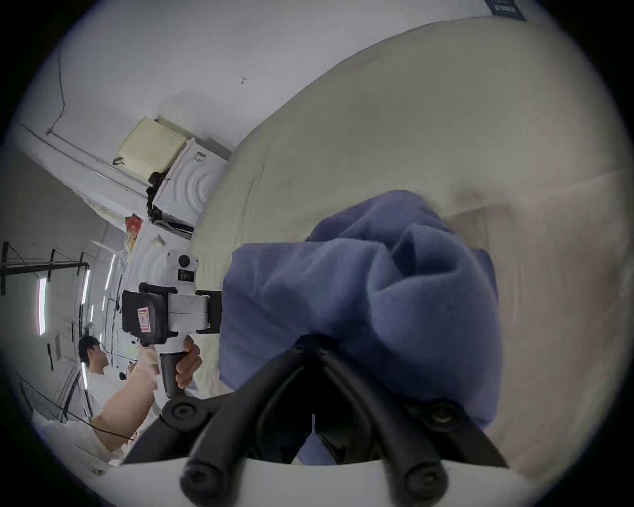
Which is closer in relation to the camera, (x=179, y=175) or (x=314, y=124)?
(x=314, y=124)

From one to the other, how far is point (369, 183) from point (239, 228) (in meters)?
0.260

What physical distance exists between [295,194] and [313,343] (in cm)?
18.4

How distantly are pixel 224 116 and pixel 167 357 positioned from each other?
134.0 cm

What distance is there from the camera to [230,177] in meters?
0.666

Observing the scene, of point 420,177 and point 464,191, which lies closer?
point 464,191

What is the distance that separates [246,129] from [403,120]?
1255 mm

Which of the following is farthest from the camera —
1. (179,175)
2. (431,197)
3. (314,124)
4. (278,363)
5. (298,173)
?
(179,175)

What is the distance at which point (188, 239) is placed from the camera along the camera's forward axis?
101.5 cm

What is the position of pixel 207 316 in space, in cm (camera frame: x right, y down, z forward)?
(-11.2, 6.4, 16.5)

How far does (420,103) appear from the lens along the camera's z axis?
5.39 inches

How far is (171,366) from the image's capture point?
16.7cm

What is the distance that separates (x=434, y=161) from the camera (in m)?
0.111

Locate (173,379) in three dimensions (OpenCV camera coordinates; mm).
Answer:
(-196, 172, 166)

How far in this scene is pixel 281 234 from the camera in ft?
0.700

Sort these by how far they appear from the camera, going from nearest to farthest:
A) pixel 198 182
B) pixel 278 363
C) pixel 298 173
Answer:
pixel 278 363
pixel 298 173
pixel 198 182

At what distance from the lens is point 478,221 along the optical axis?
0.264 ft

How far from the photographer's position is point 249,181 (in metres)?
0.413

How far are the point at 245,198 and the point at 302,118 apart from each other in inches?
9.11

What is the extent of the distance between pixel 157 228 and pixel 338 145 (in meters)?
1.198

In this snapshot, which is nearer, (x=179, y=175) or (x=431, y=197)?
(x=431, y=197)

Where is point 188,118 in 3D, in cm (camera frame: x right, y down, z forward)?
(-93.1, -98.3, 90.9)

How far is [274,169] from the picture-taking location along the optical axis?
31.9 cm
